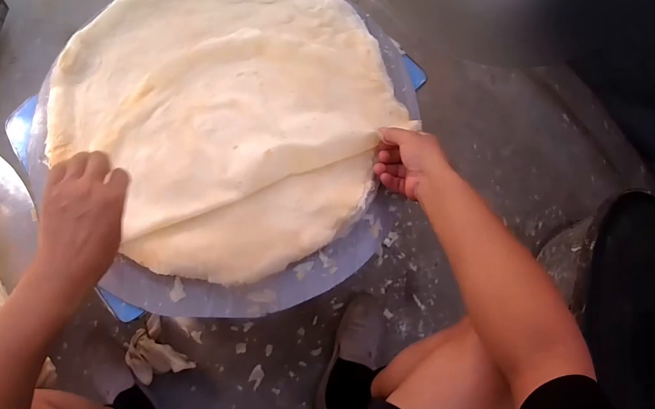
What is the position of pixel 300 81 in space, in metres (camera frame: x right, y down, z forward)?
(-0.035, -0.171, 0.527)

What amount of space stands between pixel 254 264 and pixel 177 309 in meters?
0.116

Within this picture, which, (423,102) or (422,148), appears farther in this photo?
(423,102)

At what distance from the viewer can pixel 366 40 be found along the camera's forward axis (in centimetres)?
57.9

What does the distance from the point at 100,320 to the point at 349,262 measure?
543 millimetres

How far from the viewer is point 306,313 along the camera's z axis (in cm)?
78.6

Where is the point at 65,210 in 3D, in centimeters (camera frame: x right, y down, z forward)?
(-23.0, 0.6, 29.0)

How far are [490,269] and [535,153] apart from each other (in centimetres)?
90.6

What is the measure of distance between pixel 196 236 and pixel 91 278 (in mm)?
163

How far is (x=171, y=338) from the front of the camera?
70.8cm

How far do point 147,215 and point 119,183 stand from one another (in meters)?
0.104

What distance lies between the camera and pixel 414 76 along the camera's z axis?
628mm

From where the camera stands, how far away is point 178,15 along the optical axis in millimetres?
522

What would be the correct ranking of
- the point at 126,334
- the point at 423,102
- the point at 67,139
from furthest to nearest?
the point at 423,102 → the point at 126,334 → the point at 67,139

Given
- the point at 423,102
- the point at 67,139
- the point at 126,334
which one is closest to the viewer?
the point at 67,139

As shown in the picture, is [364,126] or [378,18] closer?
[364,126]

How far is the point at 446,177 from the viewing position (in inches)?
16.69

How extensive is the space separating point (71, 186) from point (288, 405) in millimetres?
618

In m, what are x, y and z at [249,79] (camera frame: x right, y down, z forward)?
(-0.108, -0.178, 0.529)

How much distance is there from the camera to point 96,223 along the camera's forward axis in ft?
0.992

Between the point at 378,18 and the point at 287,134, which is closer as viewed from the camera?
the point at 287,134

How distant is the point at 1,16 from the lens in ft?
2.597

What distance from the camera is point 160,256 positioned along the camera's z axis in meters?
0.438
